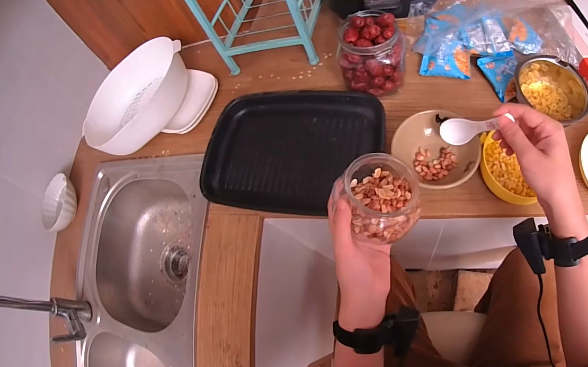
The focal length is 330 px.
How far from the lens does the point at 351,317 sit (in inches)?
14.26

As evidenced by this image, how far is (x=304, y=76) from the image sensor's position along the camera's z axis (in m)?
0.63

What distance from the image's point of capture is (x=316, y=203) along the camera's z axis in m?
0.52

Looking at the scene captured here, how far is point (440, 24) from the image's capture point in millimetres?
538

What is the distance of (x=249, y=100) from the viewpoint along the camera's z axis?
0.62 meters

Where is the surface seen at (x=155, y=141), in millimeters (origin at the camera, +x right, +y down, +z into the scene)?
(-332, -95, 715)

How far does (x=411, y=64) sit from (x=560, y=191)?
38.6 cm

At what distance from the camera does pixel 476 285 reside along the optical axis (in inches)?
39.50

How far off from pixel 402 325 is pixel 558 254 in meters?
0.21

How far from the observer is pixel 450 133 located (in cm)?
41.4

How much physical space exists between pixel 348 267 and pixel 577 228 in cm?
26.3

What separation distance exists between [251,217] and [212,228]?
0.08m

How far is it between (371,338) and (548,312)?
25.3 cm

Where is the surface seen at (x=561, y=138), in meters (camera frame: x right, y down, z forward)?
(0.273, -0.050, 0.252)

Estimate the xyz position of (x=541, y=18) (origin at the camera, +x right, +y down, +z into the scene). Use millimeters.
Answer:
(449, -334, 431)

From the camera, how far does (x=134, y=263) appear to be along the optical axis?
0.80 metres

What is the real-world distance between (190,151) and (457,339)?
708 millimetres

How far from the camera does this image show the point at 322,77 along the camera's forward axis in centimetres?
61.6
